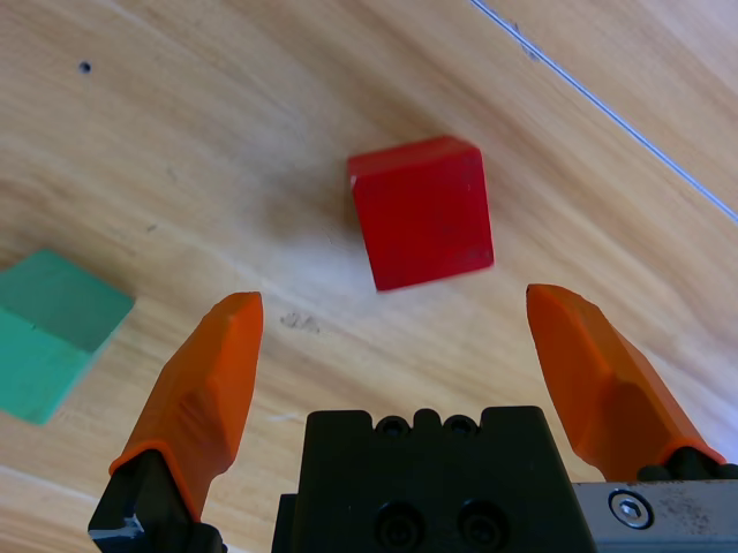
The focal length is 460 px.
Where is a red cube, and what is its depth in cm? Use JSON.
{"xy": [419, 192], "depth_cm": 13.8}
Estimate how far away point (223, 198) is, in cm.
17.5
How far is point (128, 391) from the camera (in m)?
0.208
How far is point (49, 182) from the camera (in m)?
0.169
